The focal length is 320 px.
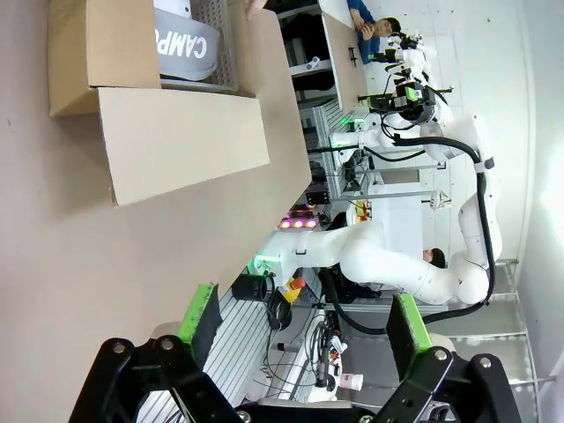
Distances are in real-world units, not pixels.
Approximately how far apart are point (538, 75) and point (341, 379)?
309.8 cm

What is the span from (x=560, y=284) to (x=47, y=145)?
11.010 feet

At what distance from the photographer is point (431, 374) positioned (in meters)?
0.082

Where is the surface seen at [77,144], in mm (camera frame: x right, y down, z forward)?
(-284, -112, 354)

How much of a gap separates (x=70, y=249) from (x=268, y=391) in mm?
903

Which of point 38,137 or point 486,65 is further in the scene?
point 486,65

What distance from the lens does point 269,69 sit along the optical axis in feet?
2.746

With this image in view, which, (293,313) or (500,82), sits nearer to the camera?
(293,313)

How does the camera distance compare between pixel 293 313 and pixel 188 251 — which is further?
pixel 293 313

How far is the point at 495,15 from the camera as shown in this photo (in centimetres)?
203.1

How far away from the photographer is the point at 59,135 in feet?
1.069

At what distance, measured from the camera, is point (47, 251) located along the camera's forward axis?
299mm

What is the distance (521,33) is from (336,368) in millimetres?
3270

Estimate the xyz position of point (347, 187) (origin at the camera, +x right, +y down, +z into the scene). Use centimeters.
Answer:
(40.6, -27.4, 213.9)

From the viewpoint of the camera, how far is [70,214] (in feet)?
1.107

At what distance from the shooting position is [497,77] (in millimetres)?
2306

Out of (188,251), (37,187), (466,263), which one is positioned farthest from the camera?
(466,263)

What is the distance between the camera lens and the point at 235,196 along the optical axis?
27.25 inches

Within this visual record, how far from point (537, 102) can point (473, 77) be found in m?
0.723

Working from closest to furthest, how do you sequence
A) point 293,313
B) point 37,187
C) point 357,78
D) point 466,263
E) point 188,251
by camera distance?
point 37,187
point 188,251
point 466,263
point 293,313
point 357,78

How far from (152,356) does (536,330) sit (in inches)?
148.70

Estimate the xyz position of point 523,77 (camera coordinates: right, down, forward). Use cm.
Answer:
(224.5, -142.8, 220.5)

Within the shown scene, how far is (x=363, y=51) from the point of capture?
2.038 m
